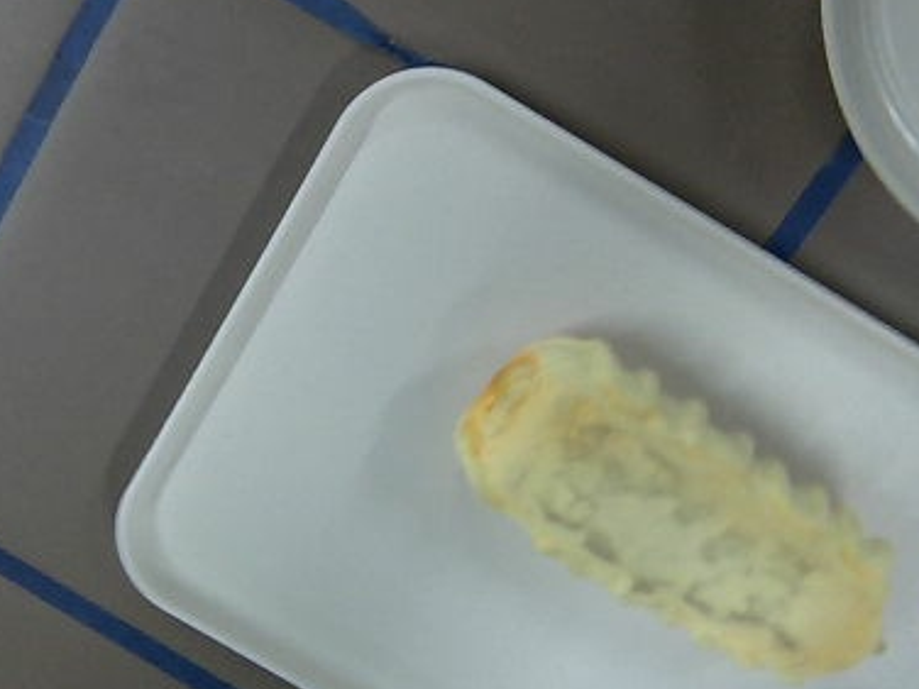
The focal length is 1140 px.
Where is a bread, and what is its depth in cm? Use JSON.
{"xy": [653, 502], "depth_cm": 35.9}
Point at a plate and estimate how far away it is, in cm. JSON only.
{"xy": [301, 514], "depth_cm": 41.7}
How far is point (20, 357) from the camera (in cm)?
41.3
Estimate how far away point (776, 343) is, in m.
0.388
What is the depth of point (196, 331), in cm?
40.5
